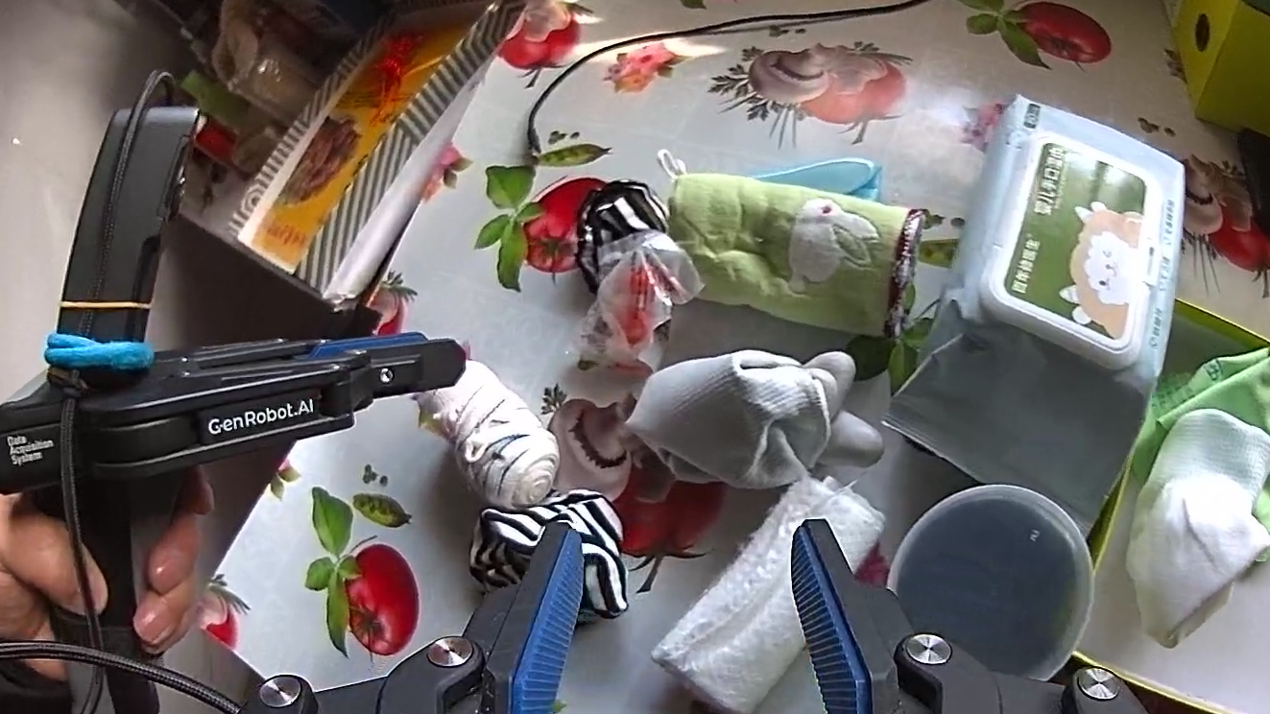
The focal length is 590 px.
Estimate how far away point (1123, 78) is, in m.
0.255
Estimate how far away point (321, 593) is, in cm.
31.7
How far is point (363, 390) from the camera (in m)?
0.169
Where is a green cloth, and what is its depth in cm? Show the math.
Location: (798, 253)
Opposite edges: (776, 316), (801, 188)
Size in pixels = sqrt((801 - 776)^2 + (316 - 188)^2) = 130 px
Real size ≈ 5.7 cm
Depth = focal length * real size / size in pixels = 590 * 5.7 / 130 = 25.9 cm
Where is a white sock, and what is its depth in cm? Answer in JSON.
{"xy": [1176, 513], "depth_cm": 15.0}
